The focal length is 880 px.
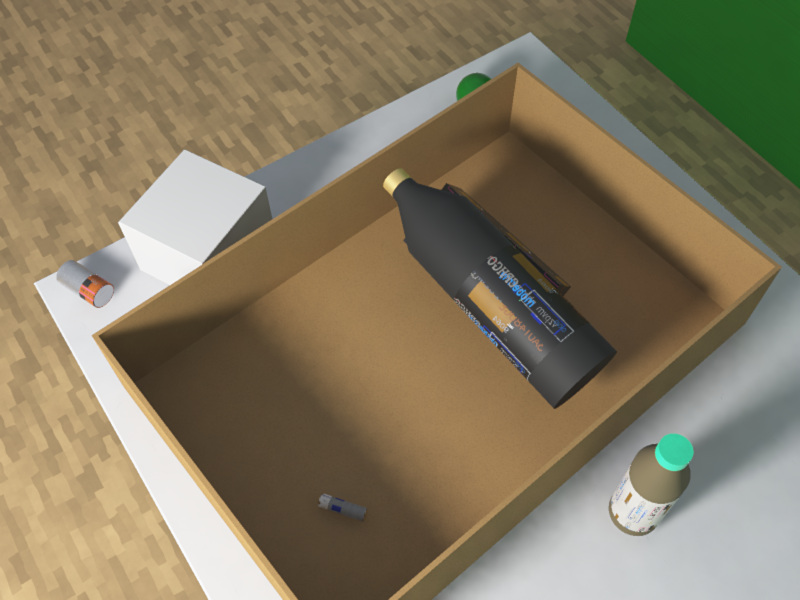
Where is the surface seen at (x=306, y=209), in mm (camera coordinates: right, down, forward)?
(-105, -102, 993)

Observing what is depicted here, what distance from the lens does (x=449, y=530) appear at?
90.6 cm

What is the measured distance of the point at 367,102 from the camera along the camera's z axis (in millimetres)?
2074

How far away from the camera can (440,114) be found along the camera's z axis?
105.0cm

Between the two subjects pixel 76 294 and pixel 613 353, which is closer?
pixel 613 353

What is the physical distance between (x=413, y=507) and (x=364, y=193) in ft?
1.220

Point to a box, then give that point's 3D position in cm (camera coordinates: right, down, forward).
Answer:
(192,216), at (-23.5, -9.5, 100.0)

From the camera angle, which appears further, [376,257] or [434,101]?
[434,101]

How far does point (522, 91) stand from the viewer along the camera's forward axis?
1113mm

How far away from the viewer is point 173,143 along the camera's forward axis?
2012 mm

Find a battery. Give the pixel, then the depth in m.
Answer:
(342, 507), 0.905 m

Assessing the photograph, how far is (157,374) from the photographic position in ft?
3.289

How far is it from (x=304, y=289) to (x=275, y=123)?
1071mm

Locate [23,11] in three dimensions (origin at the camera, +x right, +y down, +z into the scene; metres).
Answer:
(-0.959, -0.735, 2.249)

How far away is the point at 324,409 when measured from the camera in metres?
0.978

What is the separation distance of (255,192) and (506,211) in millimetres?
319

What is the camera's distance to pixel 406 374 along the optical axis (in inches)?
39.37

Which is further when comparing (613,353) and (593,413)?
(593,413)

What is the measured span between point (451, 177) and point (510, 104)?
0.396 ft
